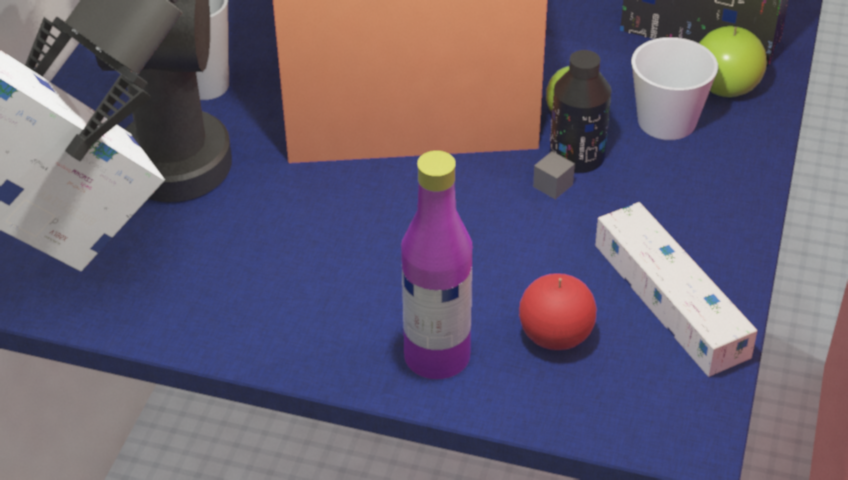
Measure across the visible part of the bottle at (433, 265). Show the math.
Real size: about 5.8 cm
Endpoints: (402, 265), (471, 265)
Size in pixels = 471 - 402 = 69 px
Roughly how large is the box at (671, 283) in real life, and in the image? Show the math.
Real size: about 19.4 cm
Endpoints: (610, 213), (740, 362)
Size in pixels = sqrt((740 - 610)^2 + (362 - 213)^2) = 198 px
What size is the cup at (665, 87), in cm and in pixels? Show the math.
Real size: about 10.6 cm
Endpoints: (648, 133), (684, 39)
Size in pixels = sqrt((684 - 648)^2 + (133 - 39)^2) = 101 px
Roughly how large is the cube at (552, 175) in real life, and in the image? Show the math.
Real size: about 4.0 cm
Endpoints: (543, 192), (563, 158)
Size in pixels = sqrt((563 - 543)^2 + (192 - 158)^2) = 39 px
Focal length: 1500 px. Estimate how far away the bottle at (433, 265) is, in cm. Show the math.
Distance = focal length * real size / size in pixels = 1500 * 5.8 / 69 = 126.1 cm
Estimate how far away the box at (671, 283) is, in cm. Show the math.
Distance = focal length * real size / size in pixels = 1500 * 19.4 / 198 = 147.0 cm
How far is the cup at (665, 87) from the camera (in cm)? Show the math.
Distance = focal length * real size / size in pixels = 1500 * 10.6 / 101 = 157.4 cm
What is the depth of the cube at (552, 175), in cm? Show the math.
Distance = focal length * real size / size in pixels = 1500 * 4.0 / 39 = 153.8 cm
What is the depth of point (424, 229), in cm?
123.6
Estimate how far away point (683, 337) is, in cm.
136.2
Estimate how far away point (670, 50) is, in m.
1.581
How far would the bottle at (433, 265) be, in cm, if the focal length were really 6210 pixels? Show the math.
Distance = focal length * real size / size in pixels = 6210 * 5.8 / 69 = 522.0 cm
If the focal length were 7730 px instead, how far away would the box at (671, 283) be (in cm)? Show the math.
Distance = focal length * real size / size in pixels = 7730 * 19.4 / 198 = 757.4 cm
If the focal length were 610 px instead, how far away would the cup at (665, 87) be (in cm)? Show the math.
Distance = focal length * real size / size in pixels = 610 * 10.6 / 101 = 64.0 cm
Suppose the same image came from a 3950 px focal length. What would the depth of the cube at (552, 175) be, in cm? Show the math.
Distance = focal length * real size / size in pixels = 3950 * 4.0 / 39 = 405.1 cm
